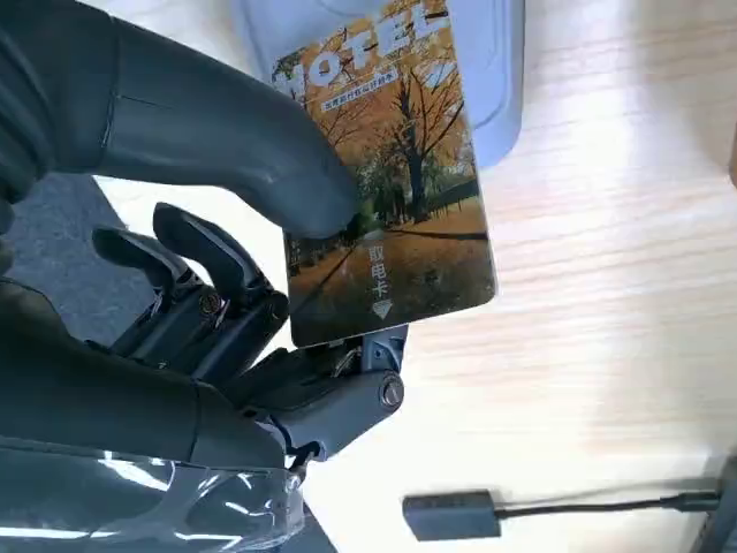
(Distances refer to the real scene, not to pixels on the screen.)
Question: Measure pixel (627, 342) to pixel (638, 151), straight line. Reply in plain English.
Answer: Best guess: 11.3cm.

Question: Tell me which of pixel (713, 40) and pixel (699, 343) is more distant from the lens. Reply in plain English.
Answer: I think pixel (699, 343).

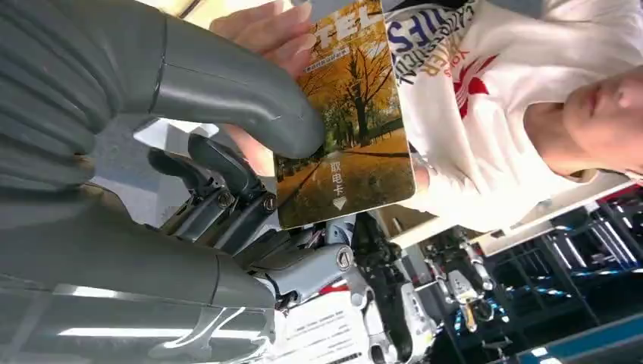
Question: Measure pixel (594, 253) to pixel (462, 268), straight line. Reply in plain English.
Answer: Best guess: 260.6cm.

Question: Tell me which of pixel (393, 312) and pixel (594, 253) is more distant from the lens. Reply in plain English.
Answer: I think pixel (594, 253).

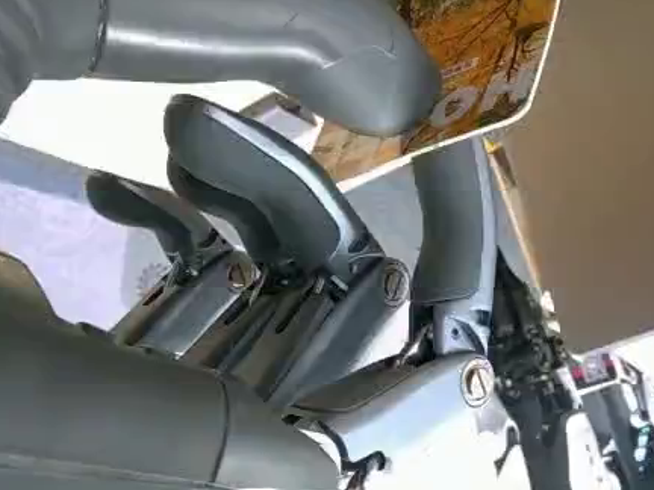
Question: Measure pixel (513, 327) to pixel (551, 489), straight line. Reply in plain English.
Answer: Best guess: 51.1cm.

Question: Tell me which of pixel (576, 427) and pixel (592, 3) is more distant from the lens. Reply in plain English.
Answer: I think pixel (576, 427).

